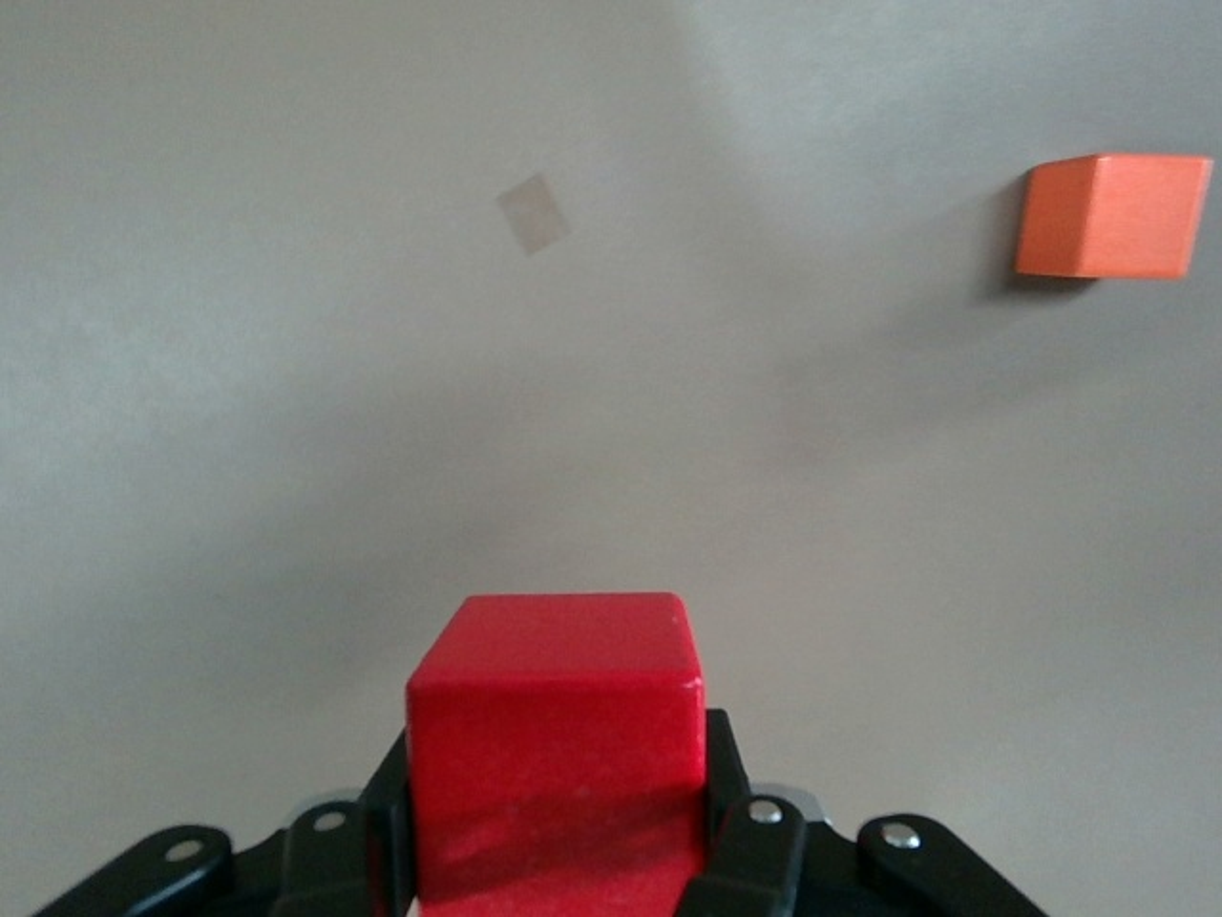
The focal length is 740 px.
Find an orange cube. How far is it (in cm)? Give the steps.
Location: (1110, 214)
Endpoints: (1111, 276), (1116, 154)
Size in the image = sqrt((1116 - 1111)**2 + (276 - 154)**2) = 122 px
Physical size ~ 4.9 cm
Distance = focal length * physical size / size in the image = 740 * 4.9 / 122 = 29.7 cm
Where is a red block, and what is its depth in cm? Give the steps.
Location: (558, 705)
Endpoints: (409, 755), (703, 755)
Size in the image = 703 - 409 = 294 px
Physical size ~ 4.9 cm
Distance = focal length * physical size / size in the image = 740 * 4.9 / 294 = 12.3 cm
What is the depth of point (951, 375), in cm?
36.9
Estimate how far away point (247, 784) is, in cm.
41.4
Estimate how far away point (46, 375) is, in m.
0.343
